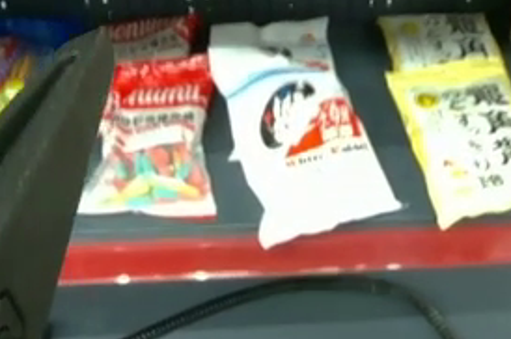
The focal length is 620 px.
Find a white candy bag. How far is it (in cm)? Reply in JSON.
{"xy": [317, 183], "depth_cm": 52.9}
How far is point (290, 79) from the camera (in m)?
0.571
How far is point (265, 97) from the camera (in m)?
0.565
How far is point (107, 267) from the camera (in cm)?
52.7
